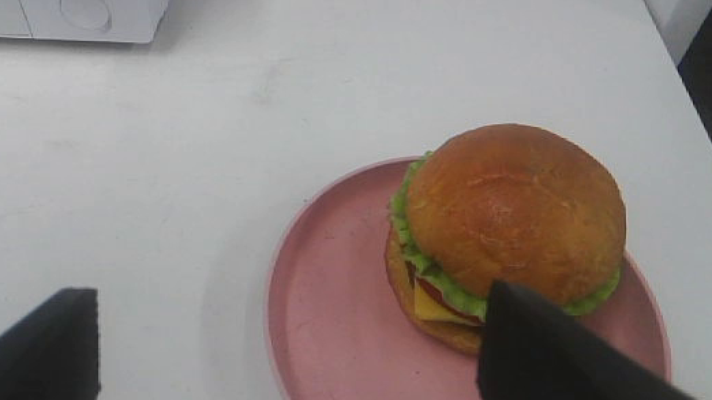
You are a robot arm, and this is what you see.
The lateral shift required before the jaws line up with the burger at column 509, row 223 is 10.3 cm to the right.
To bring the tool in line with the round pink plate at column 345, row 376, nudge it right.
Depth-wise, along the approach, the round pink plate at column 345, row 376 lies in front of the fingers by 19.6 cm.
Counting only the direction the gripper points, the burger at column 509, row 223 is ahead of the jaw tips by 17.7 cm.
